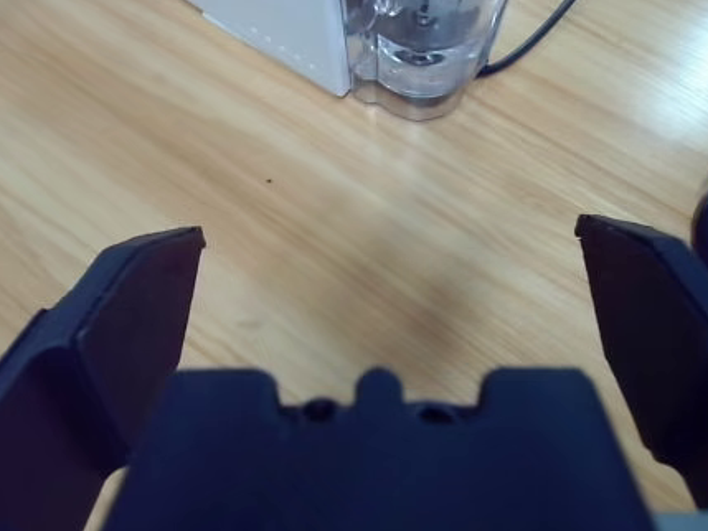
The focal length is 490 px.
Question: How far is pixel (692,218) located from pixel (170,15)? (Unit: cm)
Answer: 37.6 cm.

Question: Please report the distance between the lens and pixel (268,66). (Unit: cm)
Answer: 33.7 cm.

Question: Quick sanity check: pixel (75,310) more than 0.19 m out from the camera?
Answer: No.

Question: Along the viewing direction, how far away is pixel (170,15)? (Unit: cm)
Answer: 35.5 cm.

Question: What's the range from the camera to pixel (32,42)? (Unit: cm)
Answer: 35.5 cm.

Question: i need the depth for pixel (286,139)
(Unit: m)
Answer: 0.320 m.

